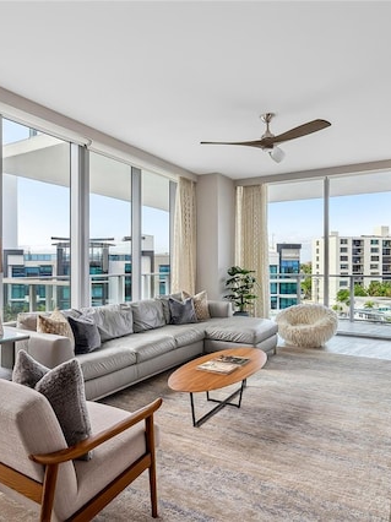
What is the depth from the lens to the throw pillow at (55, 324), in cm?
318.6
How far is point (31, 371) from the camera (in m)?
1.66
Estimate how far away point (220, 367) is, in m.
3.03
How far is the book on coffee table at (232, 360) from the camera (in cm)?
322.1
